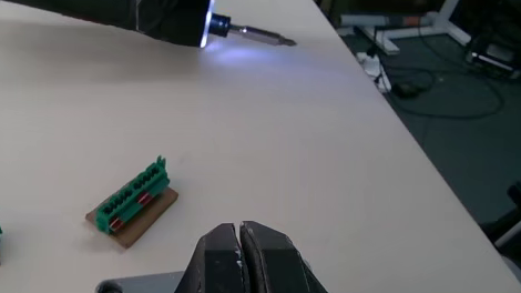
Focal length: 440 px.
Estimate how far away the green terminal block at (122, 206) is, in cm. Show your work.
Physical size ≈ 4.3 cm
Edges: (98, 228), (164, 169)
Size in the image = sqrt((164 - 98)^2 + (228 - 169)^2) = 89 px
Depth = focal length * physical size / size in the image = 440 * 4.3 / 89 = 21.3 cm
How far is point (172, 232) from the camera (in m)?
0.213
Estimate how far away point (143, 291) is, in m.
0.131
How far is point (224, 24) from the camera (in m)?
0.289
